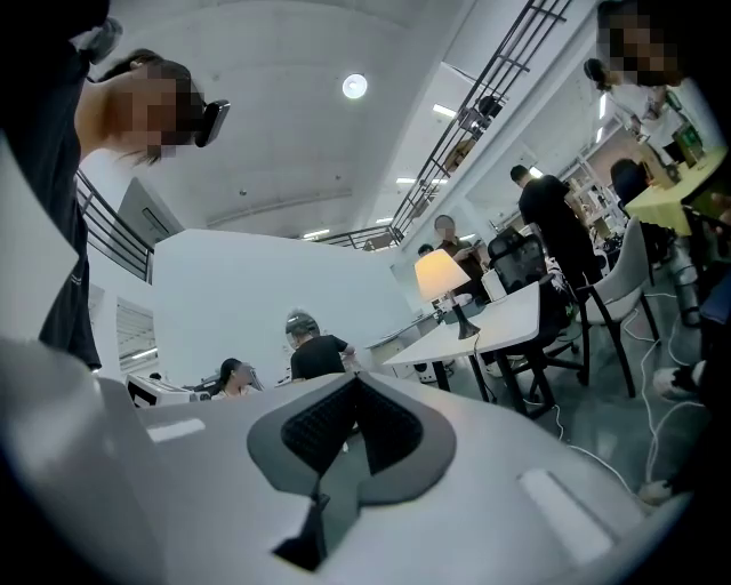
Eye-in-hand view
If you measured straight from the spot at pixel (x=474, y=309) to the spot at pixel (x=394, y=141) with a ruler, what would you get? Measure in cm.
498.5
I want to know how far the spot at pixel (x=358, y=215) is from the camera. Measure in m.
5.980
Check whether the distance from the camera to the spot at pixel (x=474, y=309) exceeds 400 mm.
yes
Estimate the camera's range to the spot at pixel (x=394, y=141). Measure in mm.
3754
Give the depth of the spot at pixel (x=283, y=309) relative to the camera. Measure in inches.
88.1
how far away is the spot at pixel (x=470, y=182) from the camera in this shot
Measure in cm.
263.1
